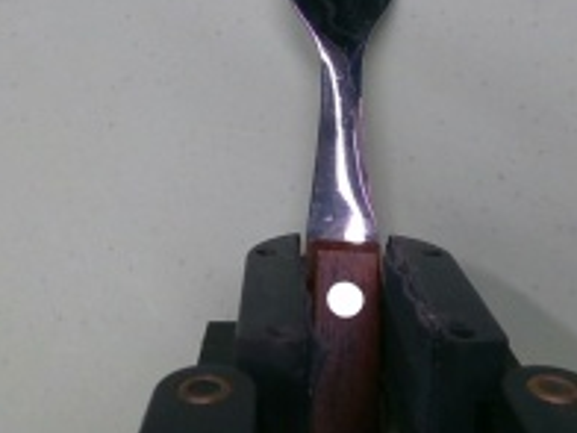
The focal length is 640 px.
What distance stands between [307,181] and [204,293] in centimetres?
2.9

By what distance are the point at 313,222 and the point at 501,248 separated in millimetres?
37

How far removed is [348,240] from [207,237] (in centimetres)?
4.1

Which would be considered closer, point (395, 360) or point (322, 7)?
point (395, 360)

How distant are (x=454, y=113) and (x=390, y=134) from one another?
13 mm

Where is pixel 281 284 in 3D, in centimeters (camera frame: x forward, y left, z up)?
(8.5, 0.1, -0.9)

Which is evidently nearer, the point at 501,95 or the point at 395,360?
the point at 395,360

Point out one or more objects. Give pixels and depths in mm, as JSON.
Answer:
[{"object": "fork", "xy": [342, 119], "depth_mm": 123}]

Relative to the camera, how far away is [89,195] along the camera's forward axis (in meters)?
0.136

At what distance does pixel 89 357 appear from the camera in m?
0.125

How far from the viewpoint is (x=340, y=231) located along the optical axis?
0.095 m

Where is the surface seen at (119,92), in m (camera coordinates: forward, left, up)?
(0.142, 0.037, 0.027)

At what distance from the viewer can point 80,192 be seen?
0.448 ft

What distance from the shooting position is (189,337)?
12.1 centimetres

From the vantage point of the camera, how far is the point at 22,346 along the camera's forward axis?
0.129 metres

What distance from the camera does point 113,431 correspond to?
0.392 feet

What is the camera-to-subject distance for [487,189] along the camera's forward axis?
11.6 centimetres
